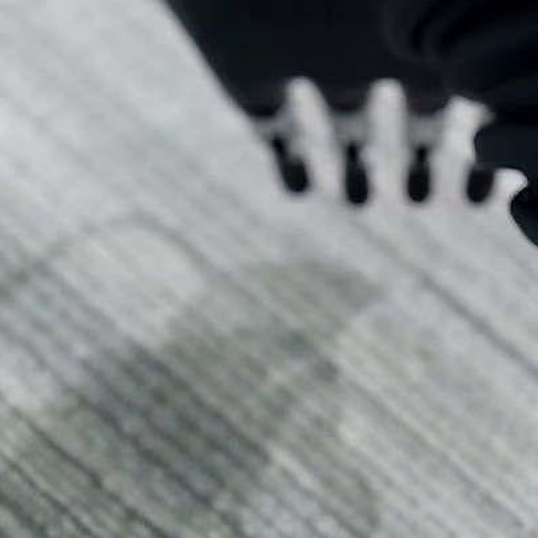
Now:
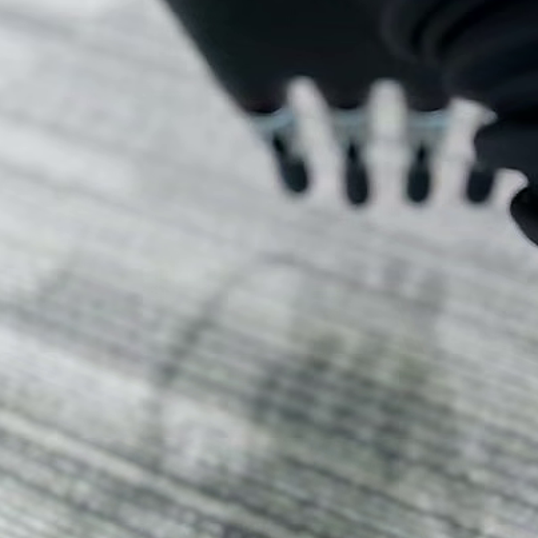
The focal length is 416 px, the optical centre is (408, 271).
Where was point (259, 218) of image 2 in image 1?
[76, 107]
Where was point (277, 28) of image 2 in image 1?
on the gripper
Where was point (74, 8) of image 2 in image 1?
out of view
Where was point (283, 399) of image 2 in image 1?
out of view
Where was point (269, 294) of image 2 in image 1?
[36, 181]
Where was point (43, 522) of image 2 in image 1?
out of view
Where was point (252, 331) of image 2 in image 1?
out of view
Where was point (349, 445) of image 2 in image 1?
[27, 361]
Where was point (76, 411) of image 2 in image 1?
out of view
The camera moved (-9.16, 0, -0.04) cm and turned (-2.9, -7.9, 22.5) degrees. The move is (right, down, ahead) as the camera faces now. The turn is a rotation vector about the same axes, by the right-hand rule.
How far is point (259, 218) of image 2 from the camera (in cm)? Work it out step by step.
Same point in image 1: (76, 107)
Lens distortion: small
Without the rotation = (76, 107) rotated by (2.9, 7.9, -22.5) degrees = (120, 219)
Disparity in x = 120 − 259 = -139 px
Pixels from centre = 120 − 408 = -288 px
Depth = (focal length × move right − pixels from centre × move ahead) / disparity = (416 × (-9.16) − (-288) × (-0.04)) / (-139) = (-3810.56 − 11.52) / (-139) = -3822.08 / (-139) = 27.5 cm
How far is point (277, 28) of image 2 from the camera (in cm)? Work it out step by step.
Same point in image 1: it moves with the camera, so can't triangulate
Depth ≈ 9.4 cm
